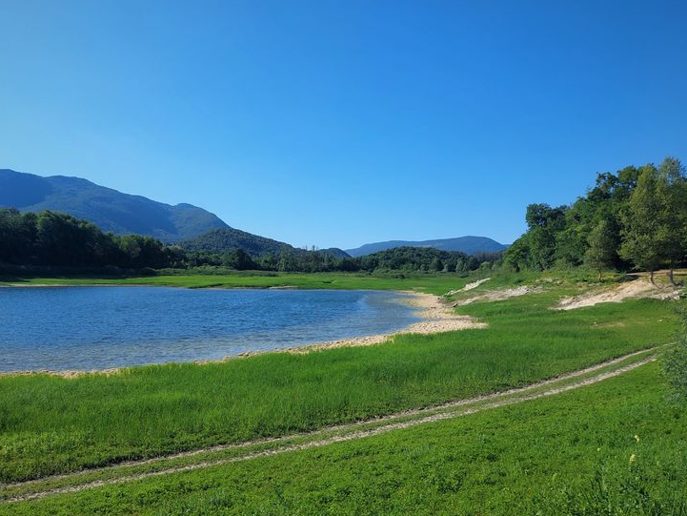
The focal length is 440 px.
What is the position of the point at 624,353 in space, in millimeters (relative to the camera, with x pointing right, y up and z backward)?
(16071, -5488, -25486)

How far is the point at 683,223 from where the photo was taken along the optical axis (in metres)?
48.5

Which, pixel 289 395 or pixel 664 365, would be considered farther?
pixel 289 395

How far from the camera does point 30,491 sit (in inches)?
420

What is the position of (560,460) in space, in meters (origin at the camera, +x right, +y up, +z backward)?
(5.00, -4.68, -10.21)

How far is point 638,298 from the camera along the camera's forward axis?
147ft

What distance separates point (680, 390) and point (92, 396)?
2126cm

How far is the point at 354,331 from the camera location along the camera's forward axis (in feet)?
156

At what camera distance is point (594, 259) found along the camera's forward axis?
5871 centimetres

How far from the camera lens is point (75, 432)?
14159 millimetres

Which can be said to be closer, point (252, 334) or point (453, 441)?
point (453, 441)

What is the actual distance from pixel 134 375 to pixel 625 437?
21683 millimetres

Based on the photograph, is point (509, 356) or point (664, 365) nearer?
point (664, 365)

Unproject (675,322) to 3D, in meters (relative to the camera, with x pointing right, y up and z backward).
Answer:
(24.56, -4.85, -33.15)

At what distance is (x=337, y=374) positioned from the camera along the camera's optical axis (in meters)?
21.8

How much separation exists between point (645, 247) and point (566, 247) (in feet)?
110

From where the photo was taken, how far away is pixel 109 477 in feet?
37.5

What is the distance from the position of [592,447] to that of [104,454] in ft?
43.9

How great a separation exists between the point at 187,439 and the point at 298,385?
21.9 ft

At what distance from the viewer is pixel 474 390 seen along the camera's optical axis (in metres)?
19.8

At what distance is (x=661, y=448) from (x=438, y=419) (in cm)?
704

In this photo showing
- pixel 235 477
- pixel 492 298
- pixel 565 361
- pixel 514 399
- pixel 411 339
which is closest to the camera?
pixel 235 477

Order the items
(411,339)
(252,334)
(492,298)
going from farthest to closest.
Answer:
(492,298) > (252,334) > (411,339)
